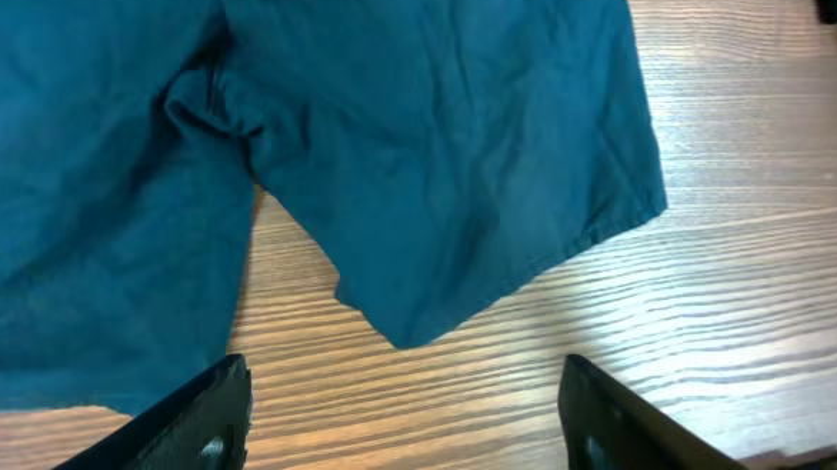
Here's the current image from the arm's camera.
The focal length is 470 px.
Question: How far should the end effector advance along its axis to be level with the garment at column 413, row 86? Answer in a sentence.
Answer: Depth-wise, along the approach, the garment at column 413, row 86 lies in front of the fingers by 8.7 in.

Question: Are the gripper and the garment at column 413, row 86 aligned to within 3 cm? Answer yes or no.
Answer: yes

